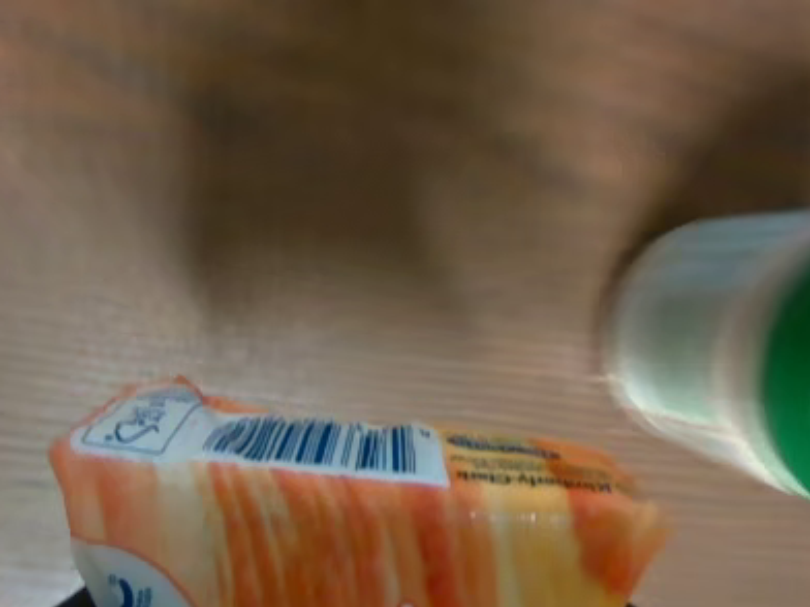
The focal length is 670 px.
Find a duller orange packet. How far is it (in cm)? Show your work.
Location: (360, 579)
Endpoints: (75, 560), (647, 560)
Span in pixels = 647 - 75 = 572 px
Actual span ≈ 6.7 cm
Depth = focal length × actual span / span in pixels = 670 × 6.7 / 572 = 7.8 cm
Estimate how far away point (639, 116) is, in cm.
18.7
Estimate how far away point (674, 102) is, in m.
0.188
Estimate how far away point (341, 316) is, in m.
0.185
